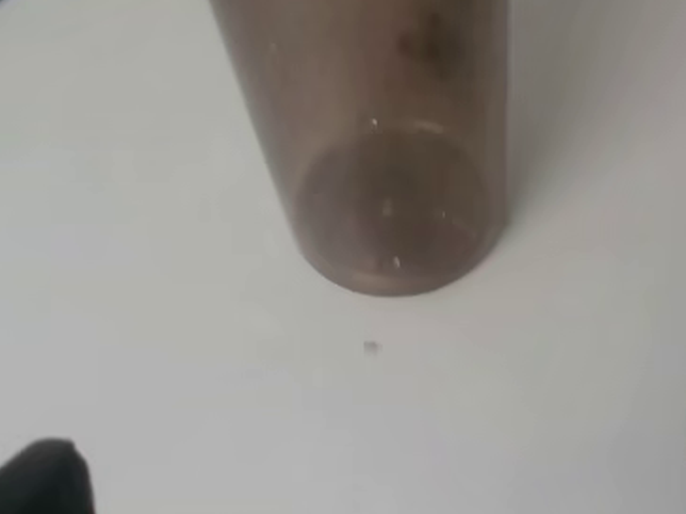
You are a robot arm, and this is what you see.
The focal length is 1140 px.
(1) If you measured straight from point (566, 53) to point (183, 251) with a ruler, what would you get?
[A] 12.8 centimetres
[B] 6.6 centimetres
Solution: [A]
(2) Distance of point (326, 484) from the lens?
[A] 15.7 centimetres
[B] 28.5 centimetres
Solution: [B]
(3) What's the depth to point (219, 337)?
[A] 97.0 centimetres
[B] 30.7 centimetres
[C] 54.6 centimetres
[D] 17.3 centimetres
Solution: [B]
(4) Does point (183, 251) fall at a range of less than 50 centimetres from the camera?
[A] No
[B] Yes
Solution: [B]
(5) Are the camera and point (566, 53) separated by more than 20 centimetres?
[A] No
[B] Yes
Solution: [B]
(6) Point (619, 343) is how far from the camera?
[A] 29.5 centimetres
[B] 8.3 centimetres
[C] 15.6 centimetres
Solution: [A]
